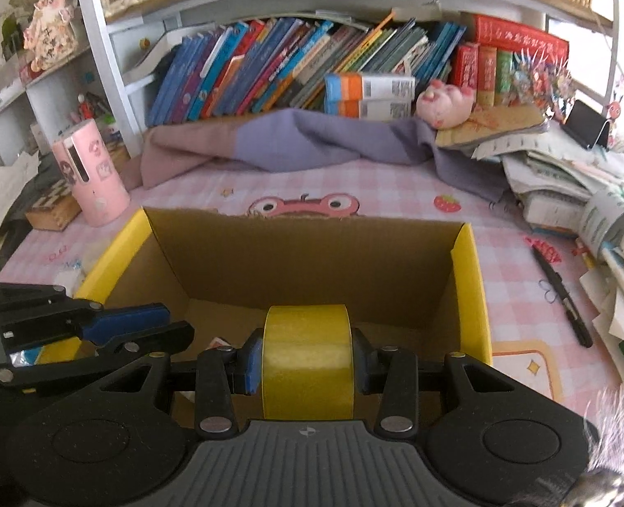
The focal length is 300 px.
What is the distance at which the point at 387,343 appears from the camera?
0.815 ft

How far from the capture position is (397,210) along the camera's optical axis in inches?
14.65

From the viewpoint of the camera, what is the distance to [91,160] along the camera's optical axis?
356 mm

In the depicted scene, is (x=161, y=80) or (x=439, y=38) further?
(x=161, y=80)

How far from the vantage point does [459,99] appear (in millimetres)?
396

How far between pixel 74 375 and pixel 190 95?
0.62 m

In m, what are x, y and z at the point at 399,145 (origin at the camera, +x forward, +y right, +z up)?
(0.444, 0.137, 0.168)

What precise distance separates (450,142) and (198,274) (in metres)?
0.39

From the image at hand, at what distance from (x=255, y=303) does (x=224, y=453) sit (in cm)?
23.4

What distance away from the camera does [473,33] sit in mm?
389

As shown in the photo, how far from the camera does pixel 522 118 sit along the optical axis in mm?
352

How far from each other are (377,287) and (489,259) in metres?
0.17

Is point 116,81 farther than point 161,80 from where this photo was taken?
No

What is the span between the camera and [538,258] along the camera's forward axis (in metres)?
0.29

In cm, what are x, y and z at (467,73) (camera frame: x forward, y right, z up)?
(42.7, 27.8, 32.2)

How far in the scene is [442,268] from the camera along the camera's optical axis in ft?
0.64
